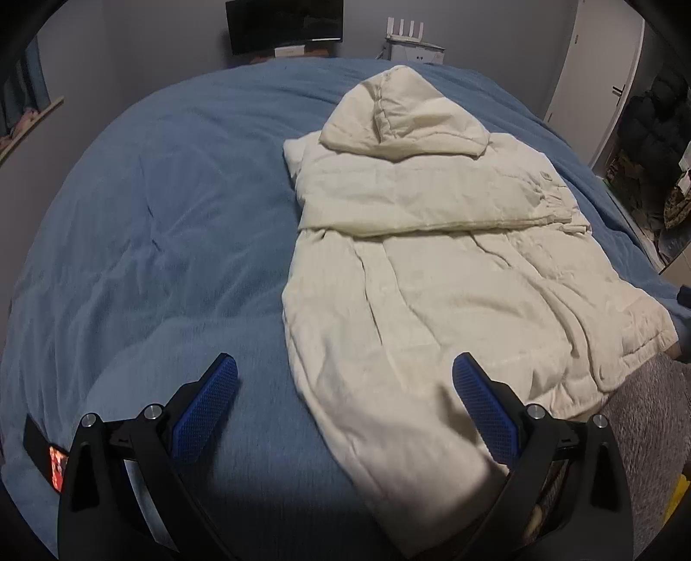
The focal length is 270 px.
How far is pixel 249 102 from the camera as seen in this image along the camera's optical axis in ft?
1.711

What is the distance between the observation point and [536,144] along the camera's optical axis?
456mm

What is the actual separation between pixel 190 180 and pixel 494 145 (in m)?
0.564

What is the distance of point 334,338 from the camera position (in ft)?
0.432

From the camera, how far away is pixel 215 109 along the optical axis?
51.2 centimetres

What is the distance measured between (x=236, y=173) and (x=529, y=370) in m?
0.445

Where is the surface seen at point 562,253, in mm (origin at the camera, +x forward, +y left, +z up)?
(251, -273, 36)

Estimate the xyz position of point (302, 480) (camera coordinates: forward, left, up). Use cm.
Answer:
(8.9, 1.8, -8.4)

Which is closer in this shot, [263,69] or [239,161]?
[239,161]

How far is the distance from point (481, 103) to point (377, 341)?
76.2 cm

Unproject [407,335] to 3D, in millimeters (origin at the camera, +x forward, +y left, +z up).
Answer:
(160, -39, -32)

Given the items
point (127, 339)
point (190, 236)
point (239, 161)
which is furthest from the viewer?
point (239, 161)

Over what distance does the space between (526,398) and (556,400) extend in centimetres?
5.9

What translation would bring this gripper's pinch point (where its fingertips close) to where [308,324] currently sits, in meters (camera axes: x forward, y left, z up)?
(0.011, 0.019, 0.012)

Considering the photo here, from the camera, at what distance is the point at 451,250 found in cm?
28.0

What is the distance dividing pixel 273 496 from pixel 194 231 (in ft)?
1.101

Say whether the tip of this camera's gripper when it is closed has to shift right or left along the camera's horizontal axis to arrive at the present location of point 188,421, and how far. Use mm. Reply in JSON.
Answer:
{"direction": "left", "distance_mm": 50}

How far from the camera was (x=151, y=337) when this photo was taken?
152 mm

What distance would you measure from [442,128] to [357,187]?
0.206 meters

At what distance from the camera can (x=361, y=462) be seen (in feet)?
0.299

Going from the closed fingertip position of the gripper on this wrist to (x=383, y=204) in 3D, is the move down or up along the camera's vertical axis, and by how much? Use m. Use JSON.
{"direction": "up", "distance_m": 0.128}

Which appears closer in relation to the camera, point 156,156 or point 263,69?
point 156,156

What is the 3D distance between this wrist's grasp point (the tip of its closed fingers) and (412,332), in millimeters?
53

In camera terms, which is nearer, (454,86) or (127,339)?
(127,339)

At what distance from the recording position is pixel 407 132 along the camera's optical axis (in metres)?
0.350

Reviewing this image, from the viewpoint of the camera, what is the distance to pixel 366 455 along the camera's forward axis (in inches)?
3.62

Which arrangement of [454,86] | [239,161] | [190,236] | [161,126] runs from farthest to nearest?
[454,86]
[161,126]
[239,161]
[190,236]
